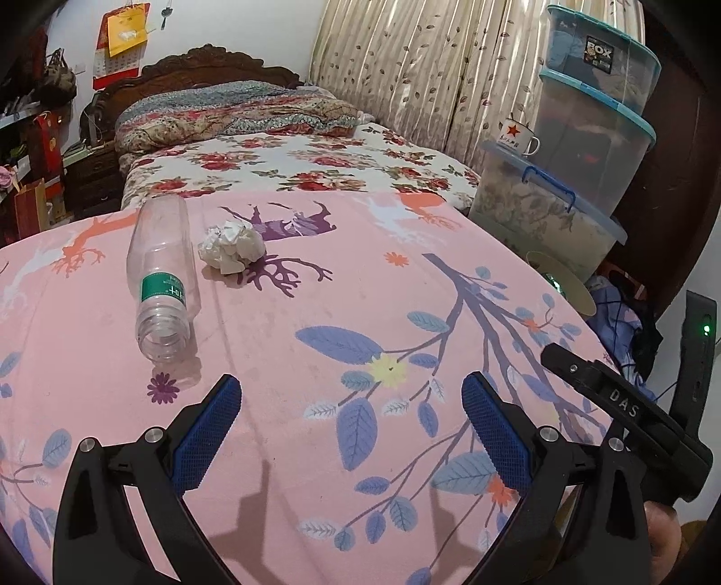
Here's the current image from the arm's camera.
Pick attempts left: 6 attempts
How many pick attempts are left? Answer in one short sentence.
There are 6 attempts left.
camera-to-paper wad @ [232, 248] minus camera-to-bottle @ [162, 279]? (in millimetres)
Roughly 71 millimeters.
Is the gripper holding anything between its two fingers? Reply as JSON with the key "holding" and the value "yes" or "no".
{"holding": "no"}
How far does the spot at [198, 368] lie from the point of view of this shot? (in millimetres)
The depth is 179 millimeters.
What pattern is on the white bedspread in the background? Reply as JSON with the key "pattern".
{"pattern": "red flowers with leaves"}
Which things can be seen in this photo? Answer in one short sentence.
There is a clear bottle, a crumpled paper ball, a bed, curtains, stacked storage bins, a mug and a black gripper.
